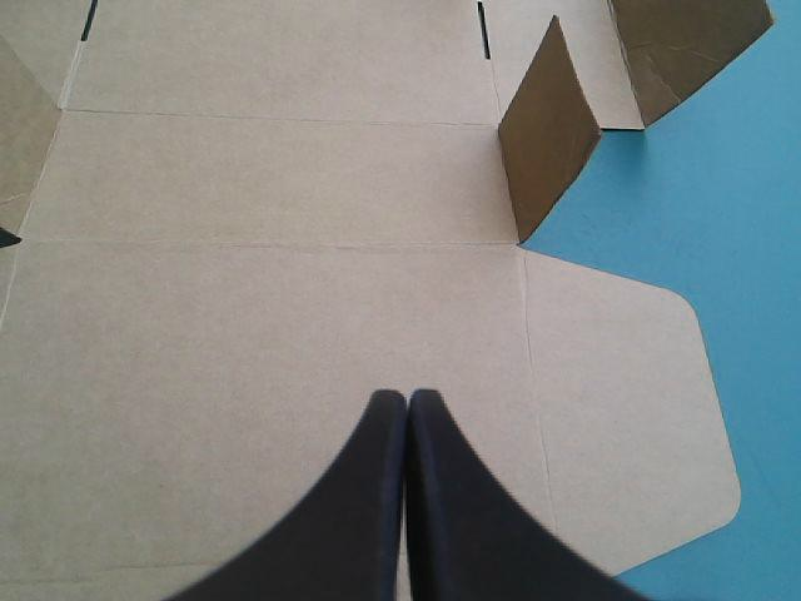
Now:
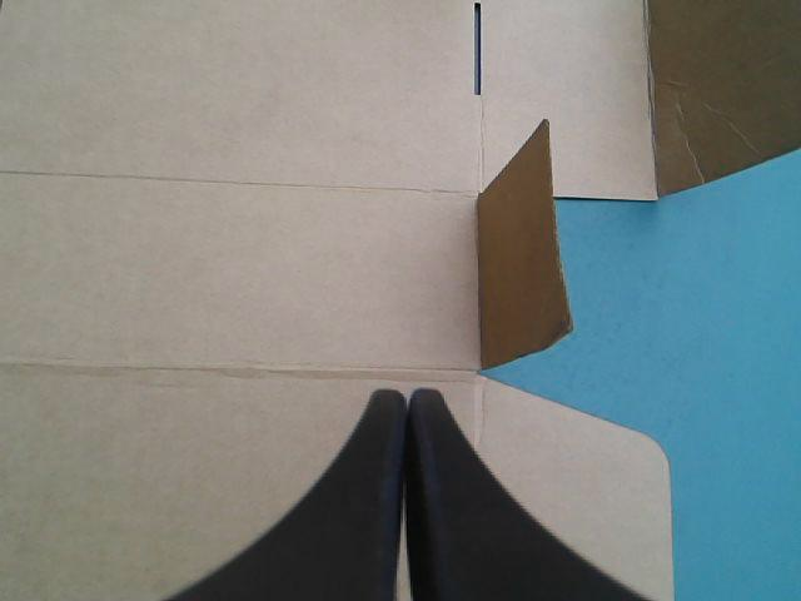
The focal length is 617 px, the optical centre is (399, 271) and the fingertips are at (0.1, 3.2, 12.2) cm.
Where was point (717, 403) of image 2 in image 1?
[726, 271]
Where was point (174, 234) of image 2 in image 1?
[246, 154]
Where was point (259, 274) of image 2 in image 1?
[320, 181]
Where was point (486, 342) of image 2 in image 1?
[522, 217]
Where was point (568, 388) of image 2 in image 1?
[597, 263]
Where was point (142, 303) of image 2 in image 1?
[221, 201]
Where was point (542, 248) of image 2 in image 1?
[566, 97]
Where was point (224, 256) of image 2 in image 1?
[290, 169]
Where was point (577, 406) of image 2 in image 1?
[607, 270]
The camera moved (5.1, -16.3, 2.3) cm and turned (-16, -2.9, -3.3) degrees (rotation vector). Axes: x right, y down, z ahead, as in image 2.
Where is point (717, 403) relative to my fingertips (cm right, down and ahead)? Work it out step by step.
Match in image 1: (726, 271)
Lens distortion: small
Corrected for the turn = (726, 271) rotated by (16, 2.9, 3.3) degrees = (785, 113)
Disparity in y = 113 - 403 = -290 px
Pixels from centre = 113 - 271 = -158 px
Depth = (focal length * move down - pixels from centre * move ahead) / disparity = (617 * (-16.3) - (-158) * 2.3) / (-290) = (-10057.1 - (-363.4)) / (-290) = -9693.7 / (-290) = 33.4 cm
Right of the camera = (x - centre x) * depth / focal length = (717 - 399) * 33.4 / 617 = 17.2 cm
Down from the camera = (y - centre y) * depth / focal length = (403 - 271) * 33.4 / 617 = 7.1 cm
Offset = (right, down, depth) - fingertips = (17.2, 7.1, 33.4) - (0.1, 3.2, 12.2) = (17.1, 3.9, 21.2) cm
Between the fingers? no
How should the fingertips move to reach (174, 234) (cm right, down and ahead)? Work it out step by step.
Match in image 1: (246, 154)
Lens distortion: small
Corrected for the turn = (246, 154) rotated by (16, 2.9, 3.3) degrees = (278, -46)
Disparity in y = -46 - 234 = -280 px
Pixels from centre = -46 - 271 = -317 px
Depth = (focal length * move down - pixels from centre * move ahead) / disparity = (617 * (-16.3) - (-317) * 2.3) / (-280) = (-10057.1 - (-729.1)) / (-280) = -9328 / (-280) = 33.3 cm
Right of the camera = (x - centre x) * depth / focal length = (174 - 399) * 33.3 / 617 = -12.1 cm
Down from the camera = (y - centre y) * depth / focal length = (234 - 271) * 33.3 / 617 = -2.0 cm
Offset = (right, down, depth) - fingertips = (-12.1, -2.0, 33.3) - (0.1, 3.2, 12.2) = (-12.2, -5.2, 21.1) cm
Between the fingers? no
